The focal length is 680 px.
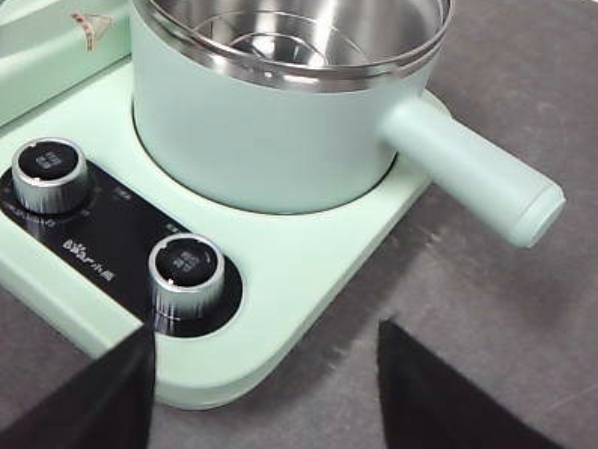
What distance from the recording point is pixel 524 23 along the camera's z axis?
1.972 ft

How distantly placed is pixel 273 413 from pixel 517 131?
0.949 ft

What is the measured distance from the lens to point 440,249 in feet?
1.368

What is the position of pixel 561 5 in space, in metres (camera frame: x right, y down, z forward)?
(0.241, -0.203, 0.631)

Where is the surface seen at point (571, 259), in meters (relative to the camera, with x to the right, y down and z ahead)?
(0.167, 0.021, 0.429)

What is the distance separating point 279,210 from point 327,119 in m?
0.061

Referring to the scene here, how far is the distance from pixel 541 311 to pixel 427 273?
0.067 meters

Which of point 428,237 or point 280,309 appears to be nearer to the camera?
point 280,309

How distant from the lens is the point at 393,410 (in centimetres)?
11.1

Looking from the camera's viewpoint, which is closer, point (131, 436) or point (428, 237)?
point (131, 436)

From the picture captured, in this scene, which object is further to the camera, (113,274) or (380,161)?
(380,161)

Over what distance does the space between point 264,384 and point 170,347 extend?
0.241ft

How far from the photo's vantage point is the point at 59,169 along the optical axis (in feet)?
1.014

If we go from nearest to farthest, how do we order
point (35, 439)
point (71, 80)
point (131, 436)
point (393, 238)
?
point (35, 439), point (131, 436), point (71, 80), point (393, 238)

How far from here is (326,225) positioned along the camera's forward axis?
1.116 feet

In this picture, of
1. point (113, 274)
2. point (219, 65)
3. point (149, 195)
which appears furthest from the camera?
point (149, 195)

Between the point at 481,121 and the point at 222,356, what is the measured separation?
30.3cm

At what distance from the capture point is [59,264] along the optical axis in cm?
29.7

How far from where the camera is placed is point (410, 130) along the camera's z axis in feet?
1.010

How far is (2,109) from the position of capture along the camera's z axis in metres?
0.334

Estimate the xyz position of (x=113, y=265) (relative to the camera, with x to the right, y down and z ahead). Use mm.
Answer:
(-83, 19, 301)

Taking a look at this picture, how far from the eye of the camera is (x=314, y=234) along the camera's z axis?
1.100 feet

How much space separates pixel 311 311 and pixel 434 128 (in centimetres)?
9.9
